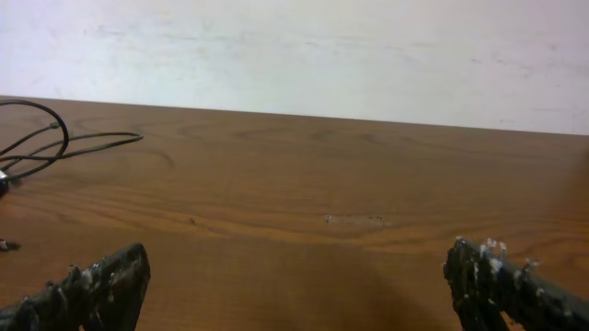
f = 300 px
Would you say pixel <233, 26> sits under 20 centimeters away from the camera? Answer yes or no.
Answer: no
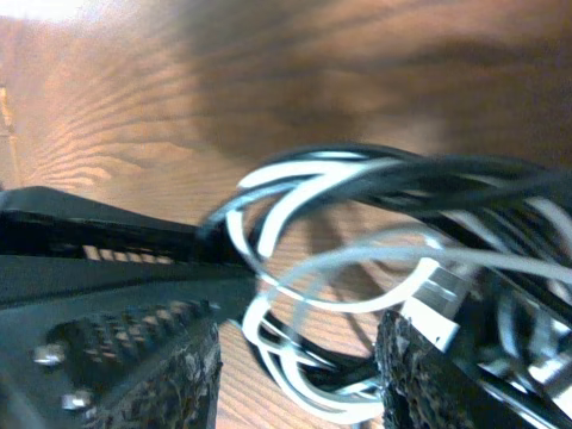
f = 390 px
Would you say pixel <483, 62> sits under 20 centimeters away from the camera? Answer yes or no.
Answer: yes
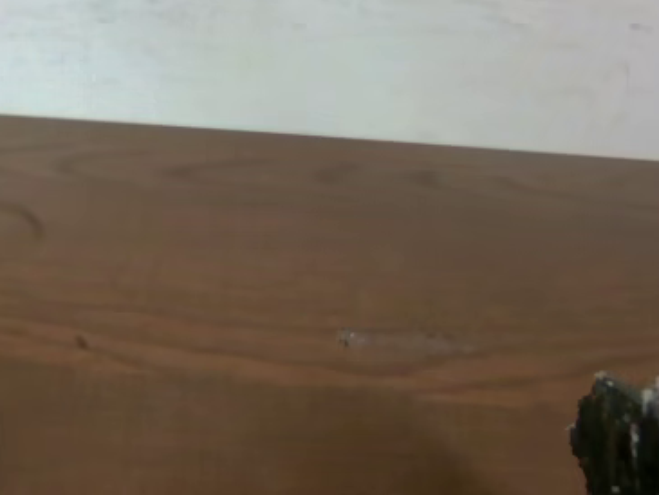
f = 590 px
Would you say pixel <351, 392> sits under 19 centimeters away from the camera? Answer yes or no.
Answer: no
